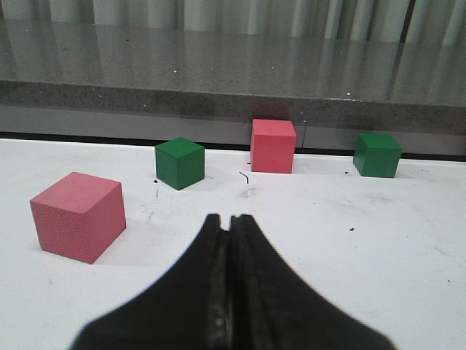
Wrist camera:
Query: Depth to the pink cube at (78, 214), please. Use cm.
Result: approx. 32.0 cm
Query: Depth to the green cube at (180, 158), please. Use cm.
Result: approx. 44.9 cm
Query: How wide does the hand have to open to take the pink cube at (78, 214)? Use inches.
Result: approx. 3.7 in
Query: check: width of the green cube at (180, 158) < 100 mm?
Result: yep
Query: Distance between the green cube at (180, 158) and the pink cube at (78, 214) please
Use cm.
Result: approx. 15.6 cm
